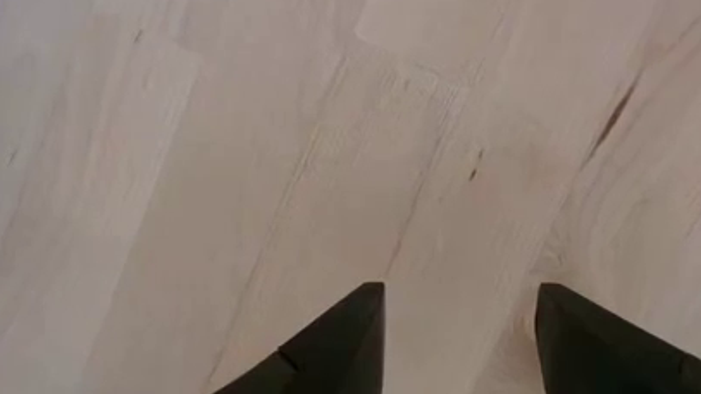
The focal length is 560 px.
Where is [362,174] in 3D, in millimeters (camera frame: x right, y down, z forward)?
(5, -8, 208)

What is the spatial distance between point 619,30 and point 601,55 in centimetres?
1.1

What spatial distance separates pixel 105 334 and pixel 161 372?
2.6 cm

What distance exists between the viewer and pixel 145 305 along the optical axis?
0.225 m

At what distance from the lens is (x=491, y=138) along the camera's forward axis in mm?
200

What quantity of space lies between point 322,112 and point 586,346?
0.150 meters

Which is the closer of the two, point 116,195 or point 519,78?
point 519,78

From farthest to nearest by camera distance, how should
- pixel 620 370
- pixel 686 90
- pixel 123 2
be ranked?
1. pixel 123 2
2. pixel 686 90
3. pixel 620 370

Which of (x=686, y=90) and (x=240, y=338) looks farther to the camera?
(x=240, y=338)

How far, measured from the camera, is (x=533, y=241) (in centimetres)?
20.0

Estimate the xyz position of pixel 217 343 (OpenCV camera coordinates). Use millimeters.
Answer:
(-51, 57, 221)

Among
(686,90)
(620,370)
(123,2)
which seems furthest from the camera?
(123,2)

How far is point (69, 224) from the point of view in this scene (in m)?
0.227

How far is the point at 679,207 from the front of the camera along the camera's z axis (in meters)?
0.190

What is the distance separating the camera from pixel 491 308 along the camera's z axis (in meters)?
0.204

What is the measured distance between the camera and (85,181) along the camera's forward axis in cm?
22.5

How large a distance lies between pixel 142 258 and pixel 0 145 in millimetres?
70

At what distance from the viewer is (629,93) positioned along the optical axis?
191mm

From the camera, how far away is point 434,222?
0.205 metres

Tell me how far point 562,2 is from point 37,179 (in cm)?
20.8

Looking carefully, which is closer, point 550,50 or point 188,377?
point 550,50

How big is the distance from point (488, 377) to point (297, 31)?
14.8cm

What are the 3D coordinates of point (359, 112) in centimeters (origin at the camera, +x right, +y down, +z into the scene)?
(0.4, -3.1, 20.7)
